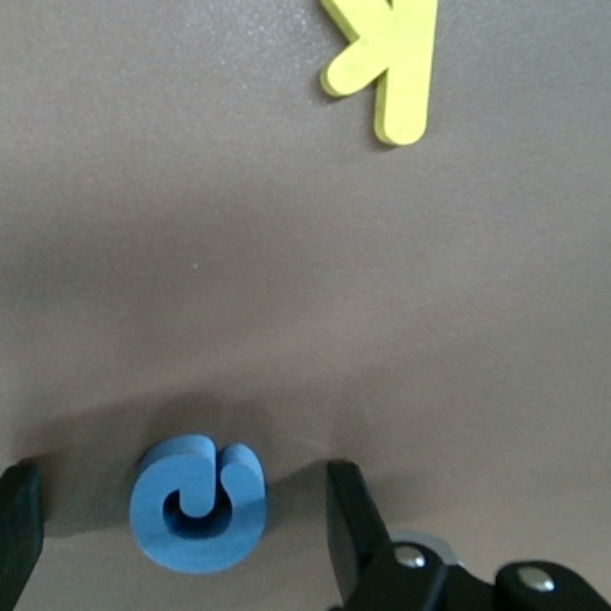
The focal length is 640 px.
### Depth estimate for the small blue foam letter near x=196, y=526, please. Use millimetres.
around 148 millimeters

### what in-plane offset gets the end effector aligned with the small blue foam letter near x=196, y=526 in the wrist cam view
Use millimetres.
4 millimeters right, 1 millimeter down

